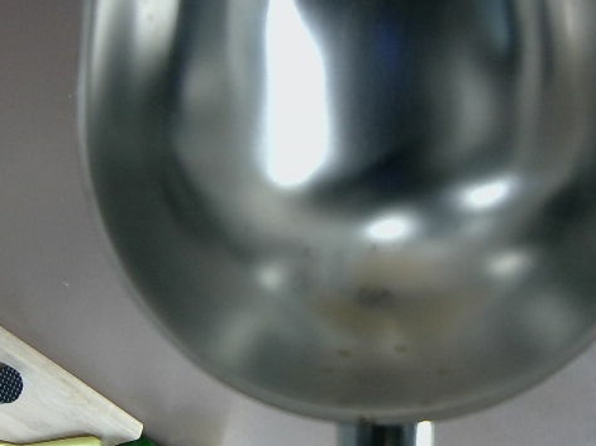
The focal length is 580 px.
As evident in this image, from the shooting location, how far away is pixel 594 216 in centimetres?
15.6

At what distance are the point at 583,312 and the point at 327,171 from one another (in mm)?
76

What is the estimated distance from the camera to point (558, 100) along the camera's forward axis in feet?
0.538

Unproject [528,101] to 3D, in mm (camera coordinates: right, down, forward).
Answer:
(67, -35, 165)

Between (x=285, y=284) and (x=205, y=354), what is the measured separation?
0.025 meters

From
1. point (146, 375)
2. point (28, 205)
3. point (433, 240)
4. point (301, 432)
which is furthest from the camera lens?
point (301, 432)

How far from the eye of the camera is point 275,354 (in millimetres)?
134

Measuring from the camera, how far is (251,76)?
17.3 cm

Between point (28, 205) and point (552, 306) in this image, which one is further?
point (28, 205)

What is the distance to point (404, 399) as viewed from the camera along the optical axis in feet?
0.409

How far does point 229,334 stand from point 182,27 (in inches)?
3.94

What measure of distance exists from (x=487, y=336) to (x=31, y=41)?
31.9cm

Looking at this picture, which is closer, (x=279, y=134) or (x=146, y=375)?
(x=279, y=134)

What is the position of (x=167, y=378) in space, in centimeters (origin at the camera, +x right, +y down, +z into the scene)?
(-12.4, 14.9, 57.5)

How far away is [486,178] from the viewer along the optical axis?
0.160 m

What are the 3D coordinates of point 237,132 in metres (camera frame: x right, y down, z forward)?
(-0.017, -0.026, 0.168)

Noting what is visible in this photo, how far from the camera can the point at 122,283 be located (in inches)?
17.41

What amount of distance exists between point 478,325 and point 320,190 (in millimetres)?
54

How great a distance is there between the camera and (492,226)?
6.01 inches

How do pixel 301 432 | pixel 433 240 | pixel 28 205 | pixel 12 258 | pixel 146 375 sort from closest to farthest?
1. pixel 433 240
2. pixel 28 205
3. pixel 12 258
4. pixel 146 375
5. pixel 301 432

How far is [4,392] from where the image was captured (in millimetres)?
532

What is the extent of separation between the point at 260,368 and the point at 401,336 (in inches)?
1.28

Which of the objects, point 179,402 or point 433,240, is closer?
point 433,240
